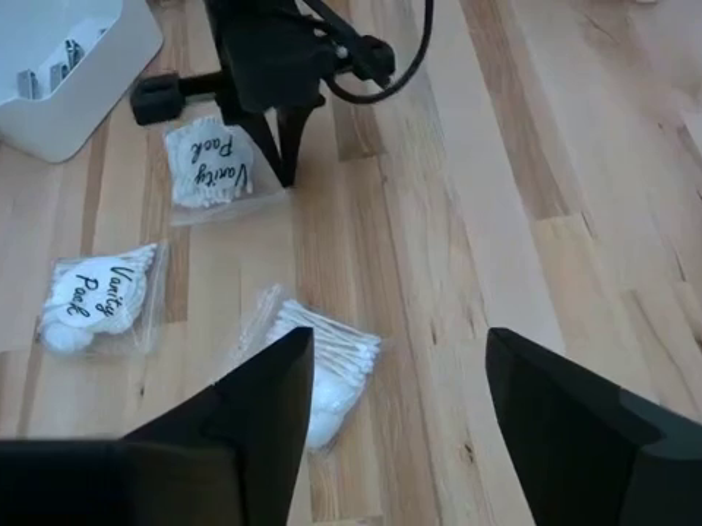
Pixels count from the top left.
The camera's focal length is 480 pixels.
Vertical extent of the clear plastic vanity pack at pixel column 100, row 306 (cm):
2.9
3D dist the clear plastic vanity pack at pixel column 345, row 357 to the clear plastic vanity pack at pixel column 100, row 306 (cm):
18.8
